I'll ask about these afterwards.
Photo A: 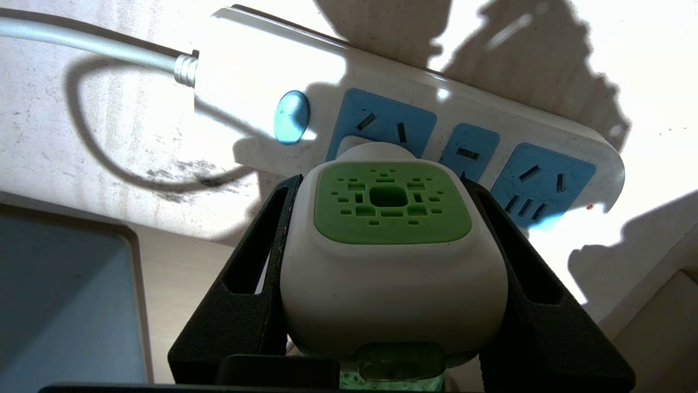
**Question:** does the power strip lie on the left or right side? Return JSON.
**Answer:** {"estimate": "right"}

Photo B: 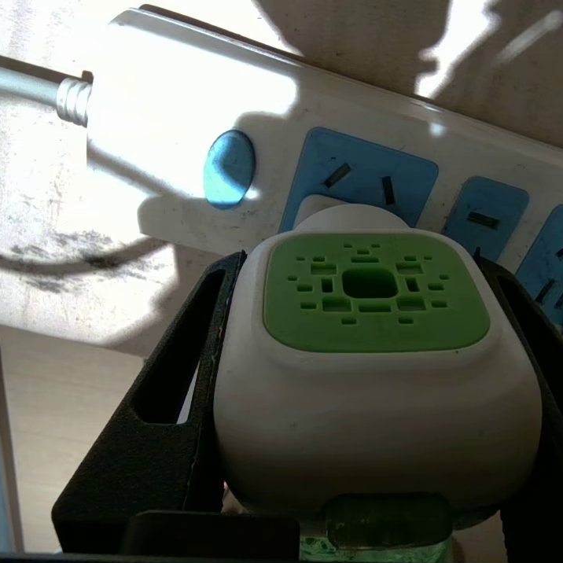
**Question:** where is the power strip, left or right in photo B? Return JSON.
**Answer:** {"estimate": "left"}

